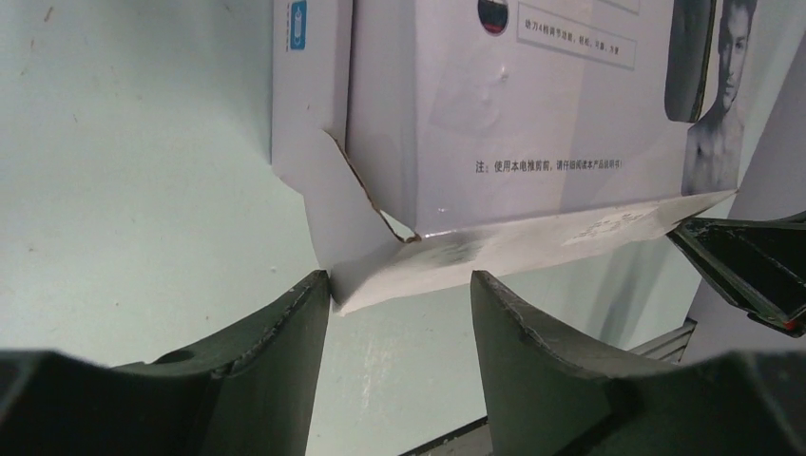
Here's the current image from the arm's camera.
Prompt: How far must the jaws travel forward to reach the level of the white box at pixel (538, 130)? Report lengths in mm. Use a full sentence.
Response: Ignoring sideways offset, the white box at pixel (538, 130) is ahead of the fingertips along the tool axis by 31 millimeters.

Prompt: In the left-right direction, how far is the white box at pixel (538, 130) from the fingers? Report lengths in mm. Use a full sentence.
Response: The left/right gap between the gripper fingers and the white box at pixel (538, 130) measures 46 millimeters right.

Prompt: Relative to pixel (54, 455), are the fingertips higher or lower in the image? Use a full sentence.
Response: The fingertips are higher in the image.

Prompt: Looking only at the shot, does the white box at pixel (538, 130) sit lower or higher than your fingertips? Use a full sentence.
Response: The white box at pixel (538, 130) is higher in the shot.

